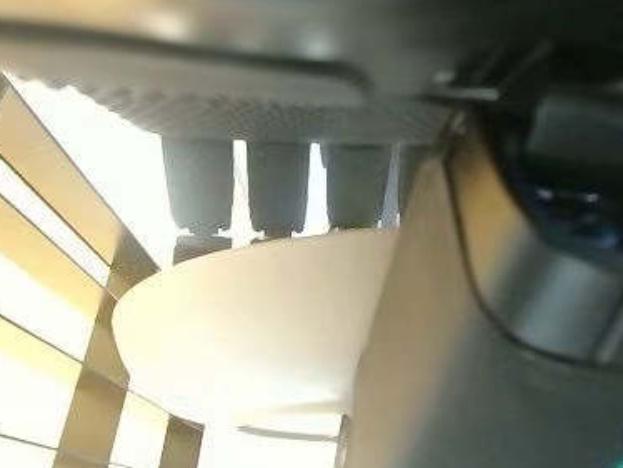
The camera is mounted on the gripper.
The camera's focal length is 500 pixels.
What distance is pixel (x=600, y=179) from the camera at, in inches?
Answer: 2.2
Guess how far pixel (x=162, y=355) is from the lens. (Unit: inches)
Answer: 4.1
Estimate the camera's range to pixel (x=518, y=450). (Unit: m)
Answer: 0.058
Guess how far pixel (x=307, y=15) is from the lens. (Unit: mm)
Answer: 55
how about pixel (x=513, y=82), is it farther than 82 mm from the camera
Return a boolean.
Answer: False
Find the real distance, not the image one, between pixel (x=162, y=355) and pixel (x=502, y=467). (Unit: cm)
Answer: 7.1
